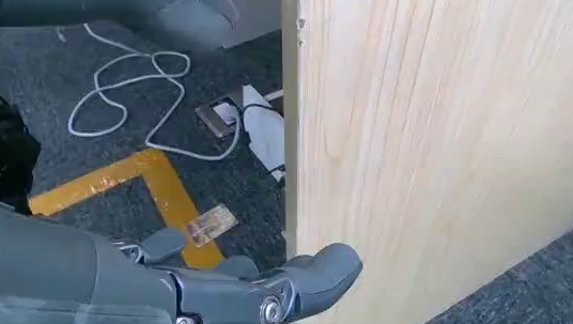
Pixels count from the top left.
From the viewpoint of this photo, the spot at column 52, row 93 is 45.1 inches away.
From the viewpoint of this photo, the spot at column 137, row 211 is 36.9 inches away.
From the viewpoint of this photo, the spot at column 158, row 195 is 38.0 inches away.
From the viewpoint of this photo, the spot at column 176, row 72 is 48.4 inches away.
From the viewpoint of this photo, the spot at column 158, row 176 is 39.2 inches away.
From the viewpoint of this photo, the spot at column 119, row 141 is 41.6 inches away.
